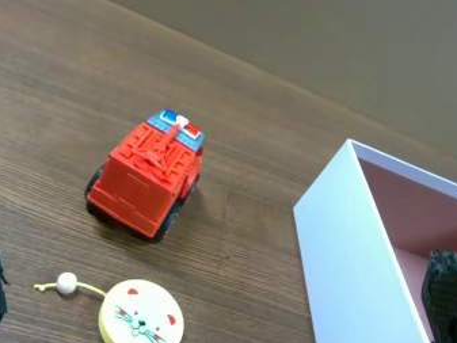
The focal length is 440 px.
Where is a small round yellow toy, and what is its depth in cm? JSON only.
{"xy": [140, 311], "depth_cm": 25.8}
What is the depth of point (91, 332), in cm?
24.3
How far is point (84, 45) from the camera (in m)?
0.480
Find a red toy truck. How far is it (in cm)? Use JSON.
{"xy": [143, 183], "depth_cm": 27.0}
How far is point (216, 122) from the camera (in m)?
0.474
